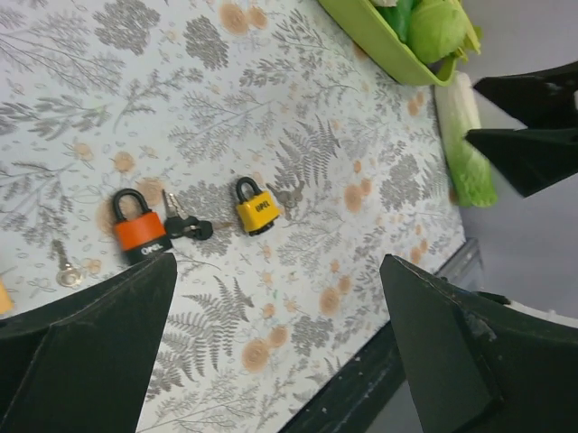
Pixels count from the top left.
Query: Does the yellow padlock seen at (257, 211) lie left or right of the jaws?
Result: Left
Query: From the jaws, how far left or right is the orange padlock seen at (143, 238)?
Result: Left 13.2 centimetres
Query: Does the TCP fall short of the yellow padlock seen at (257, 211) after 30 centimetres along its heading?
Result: No
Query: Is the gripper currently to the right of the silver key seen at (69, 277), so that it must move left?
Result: Yes
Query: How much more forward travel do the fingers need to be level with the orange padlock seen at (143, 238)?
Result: Around 12.0 centimetres
